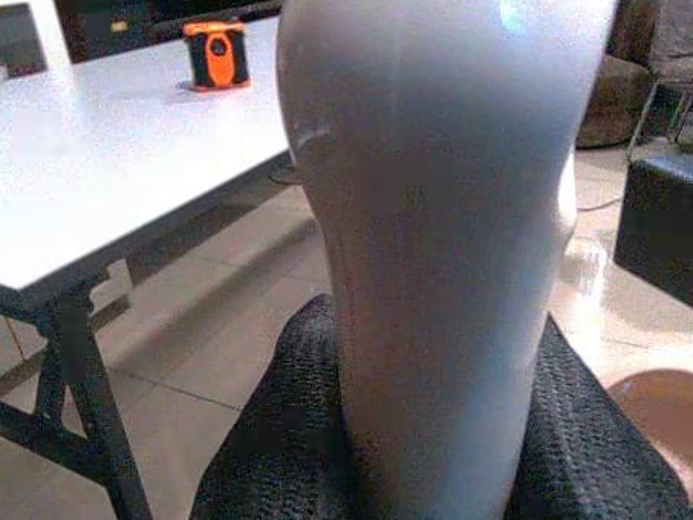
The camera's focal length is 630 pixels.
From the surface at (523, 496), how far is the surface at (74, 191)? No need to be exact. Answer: approximately 504 mm
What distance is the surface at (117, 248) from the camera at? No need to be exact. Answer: approximately 414 mm
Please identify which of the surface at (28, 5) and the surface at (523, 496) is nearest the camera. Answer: the surface at (523, 496)
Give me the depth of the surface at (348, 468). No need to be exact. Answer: approximately 61 mm
